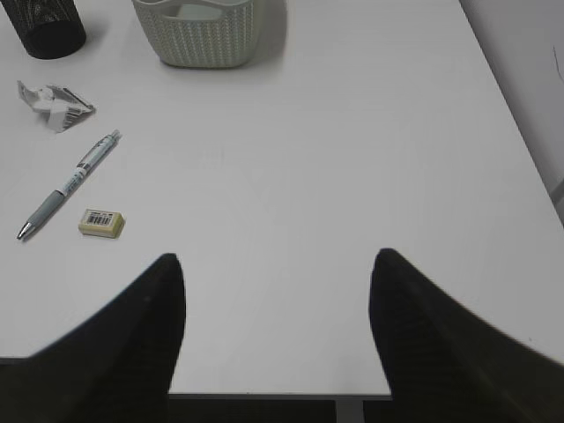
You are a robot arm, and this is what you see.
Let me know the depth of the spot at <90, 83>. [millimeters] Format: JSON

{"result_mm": 521}

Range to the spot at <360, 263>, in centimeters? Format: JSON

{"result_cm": 37.3}

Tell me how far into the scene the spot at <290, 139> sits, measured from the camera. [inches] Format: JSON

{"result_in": 18.2}

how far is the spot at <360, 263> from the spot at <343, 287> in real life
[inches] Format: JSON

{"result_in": 1.1}

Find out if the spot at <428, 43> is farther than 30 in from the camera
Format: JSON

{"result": false}

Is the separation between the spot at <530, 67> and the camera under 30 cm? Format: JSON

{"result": false}

